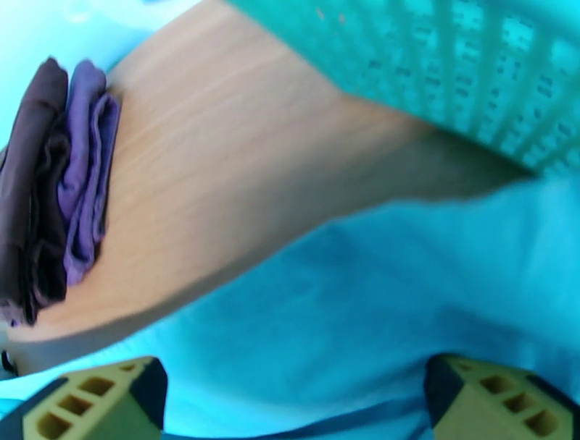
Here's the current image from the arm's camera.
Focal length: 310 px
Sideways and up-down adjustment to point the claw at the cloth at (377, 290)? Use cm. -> 2.7 to the right and 1.4 up
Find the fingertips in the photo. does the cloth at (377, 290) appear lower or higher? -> higher
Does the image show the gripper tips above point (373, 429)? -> yes
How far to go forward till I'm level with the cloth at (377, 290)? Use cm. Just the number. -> 2.9
